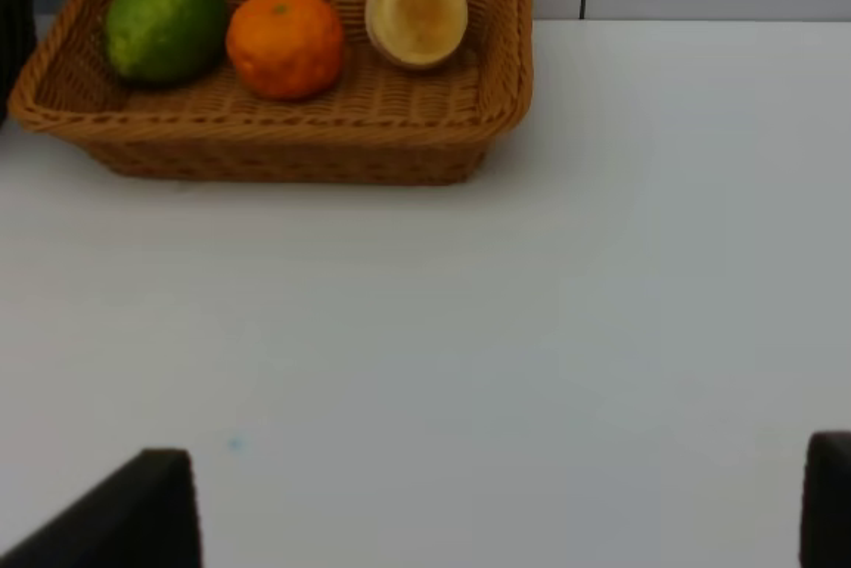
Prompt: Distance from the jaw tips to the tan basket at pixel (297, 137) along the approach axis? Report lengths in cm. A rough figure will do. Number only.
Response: 42

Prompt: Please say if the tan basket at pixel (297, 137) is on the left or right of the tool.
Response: left

